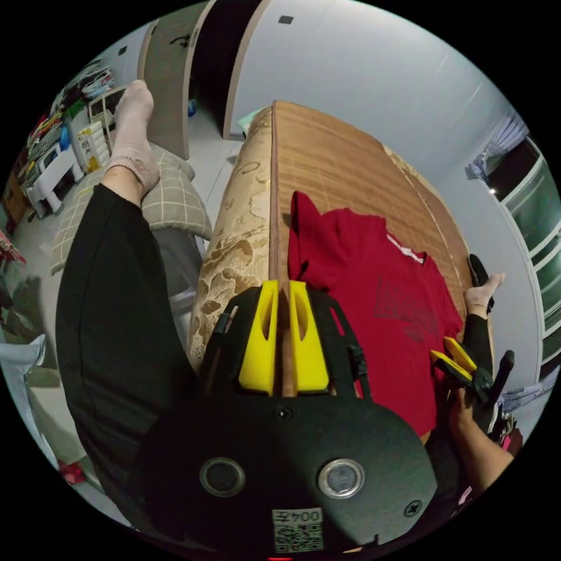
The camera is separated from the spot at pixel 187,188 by 29.5 cm.
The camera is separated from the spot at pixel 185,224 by 28.1 cm.
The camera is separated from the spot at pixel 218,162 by 115.1 cm.
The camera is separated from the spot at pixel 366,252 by 29.1 cm.
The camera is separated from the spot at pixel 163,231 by 26.7 cm.
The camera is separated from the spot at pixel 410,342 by 25.9 cm.
